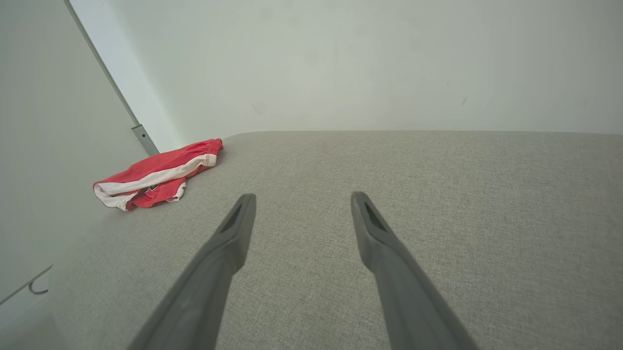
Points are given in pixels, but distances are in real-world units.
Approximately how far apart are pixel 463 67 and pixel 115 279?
2.133 ft

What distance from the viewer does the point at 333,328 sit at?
0.544 feet

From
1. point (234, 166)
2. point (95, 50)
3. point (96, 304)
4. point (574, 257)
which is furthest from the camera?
point (95, 50)

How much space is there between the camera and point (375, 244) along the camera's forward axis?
82mm

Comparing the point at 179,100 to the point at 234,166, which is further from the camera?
the point at 179,100

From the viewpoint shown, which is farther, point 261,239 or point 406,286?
point 261,239

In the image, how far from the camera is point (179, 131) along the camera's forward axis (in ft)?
3.524

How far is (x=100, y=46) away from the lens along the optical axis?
825 mm

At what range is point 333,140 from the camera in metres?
0.423

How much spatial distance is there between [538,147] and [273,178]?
33.3cm

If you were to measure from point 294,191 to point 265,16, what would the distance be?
52.4 centimetres

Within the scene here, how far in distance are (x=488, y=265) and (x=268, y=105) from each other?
2.294ft

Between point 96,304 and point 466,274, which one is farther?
point 96,304

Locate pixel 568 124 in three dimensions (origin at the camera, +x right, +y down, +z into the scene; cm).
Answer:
(46.1, -12.1, 39.9)

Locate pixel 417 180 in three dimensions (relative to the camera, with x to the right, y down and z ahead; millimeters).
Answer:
(117, -13, 259)

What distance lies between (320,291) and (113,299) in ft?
0.817

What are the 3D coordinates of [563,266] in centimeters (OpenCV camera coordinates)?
(17.2, 5.1, 15.1)

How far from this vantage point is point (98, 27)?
0.806 m

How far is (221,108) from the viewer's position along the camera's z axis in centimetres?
84.2

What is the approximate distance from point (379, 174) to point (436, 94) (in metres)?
0.321

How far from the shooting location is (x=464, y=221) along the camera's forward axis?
20.1cm

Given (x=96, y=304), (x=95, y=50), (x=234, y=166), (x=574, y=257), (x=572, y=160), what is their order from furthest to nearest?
(x=95, y=50)
(x=234, y=166)
(x=96, y=304)
(x=572, y=160)
(x=574, y=257)

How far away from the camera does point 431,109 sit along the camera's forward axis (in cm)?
50.4
